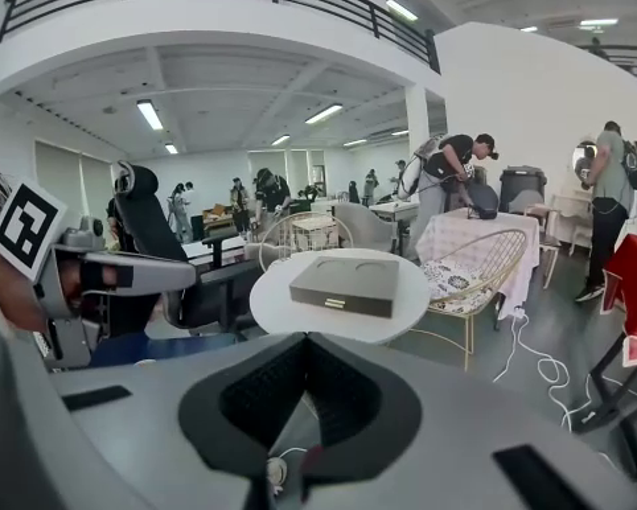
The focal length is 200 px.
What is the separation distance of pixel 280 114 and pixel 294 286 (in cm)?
458.5

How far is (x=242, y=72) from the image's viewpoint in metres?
1.994

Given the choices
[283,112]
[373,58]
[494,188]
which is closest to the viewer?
[373,58]

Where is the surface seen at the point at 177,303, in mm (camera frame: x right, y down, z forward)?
(-605, 220, 753)

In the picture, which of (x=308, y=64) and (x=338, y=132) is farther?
(x=338, y=132)

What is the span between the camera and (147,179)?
719mm

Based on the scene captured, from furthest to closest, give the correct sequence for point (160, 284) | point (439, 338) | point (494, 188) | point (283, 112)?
1. point (283, 112)
2. point (494, 188)
3. point (439, 338)
4. point (160, 284)

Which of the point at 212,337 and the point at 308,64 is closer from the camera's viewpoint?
the point at 212,337

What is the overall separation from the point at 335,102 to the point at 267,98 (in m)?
1.351

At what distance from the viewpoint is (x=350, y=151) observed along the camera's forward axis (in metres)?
5.289

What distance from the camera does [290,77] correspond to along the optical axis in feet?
7.630

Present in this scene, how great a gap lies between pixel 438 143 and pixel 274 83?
266.6 cm

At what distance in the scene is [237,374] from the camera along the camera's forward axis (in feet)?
0.212

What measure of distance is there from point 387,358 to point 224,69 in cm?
327.5

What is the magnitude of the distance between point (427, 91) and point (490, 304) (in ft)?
10.796

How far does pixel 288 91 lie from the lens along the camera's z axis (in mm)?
2557

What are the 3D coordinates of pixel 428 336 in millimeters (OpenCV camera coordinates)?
(677, 508, 1121)

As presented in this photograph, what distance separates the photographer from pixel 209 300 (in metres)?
0.840

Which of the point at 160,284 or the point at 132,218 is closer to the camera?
the point at 160,284

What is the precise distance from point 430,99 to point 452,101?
41.9cm

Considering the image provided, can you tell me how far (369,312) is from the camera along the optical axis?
1.320 ft

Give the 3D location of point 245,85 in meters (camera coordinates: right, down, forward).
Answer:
(-1.126, -2.610, 2.353)

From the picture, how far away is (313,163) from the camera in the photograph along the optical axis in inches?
202.16
